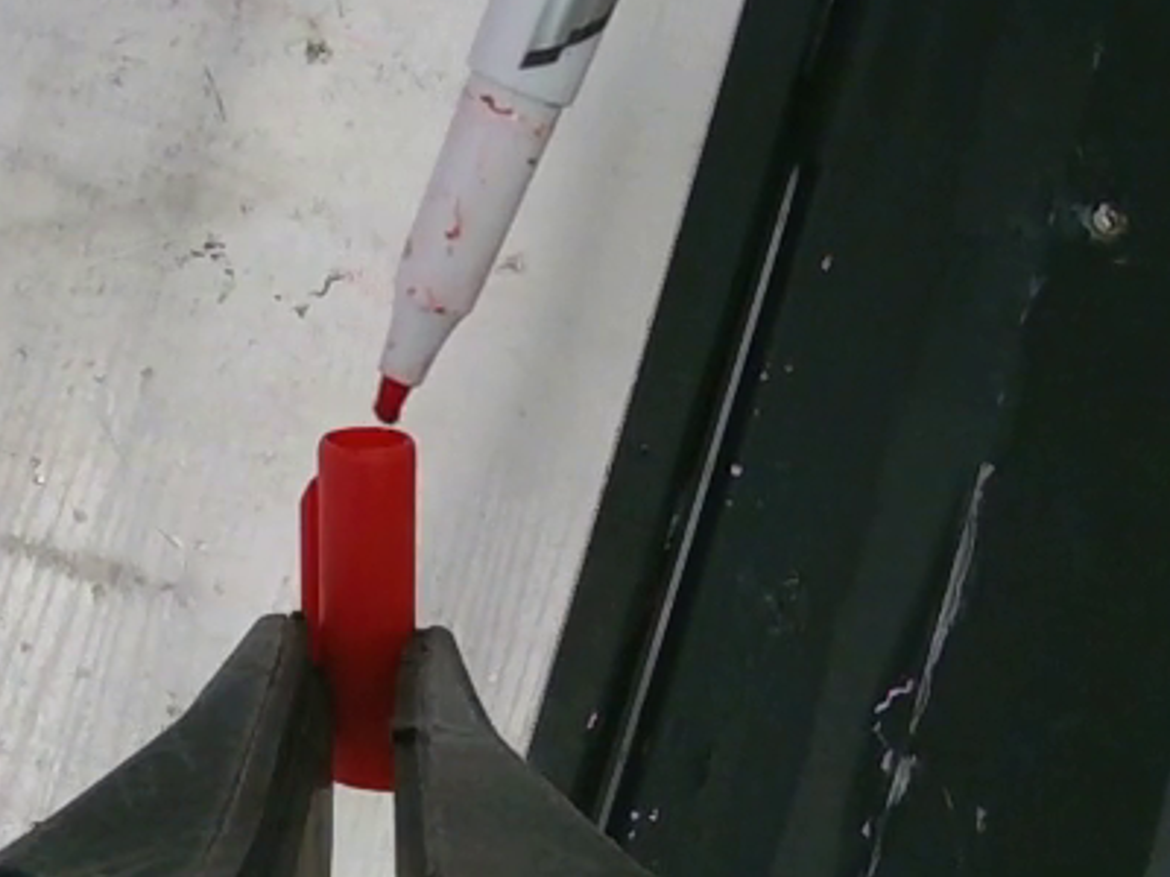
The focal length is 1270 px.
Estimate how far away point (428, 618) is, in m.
0.303
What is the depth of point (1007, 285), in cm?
32.1
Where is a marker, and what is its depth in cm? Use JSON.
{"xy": [560, 1], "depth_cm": 10.3}
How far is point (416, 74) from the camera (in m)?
0.307
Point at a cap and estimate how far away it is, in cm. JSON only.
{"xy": [361, 580], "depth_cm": 13.9}
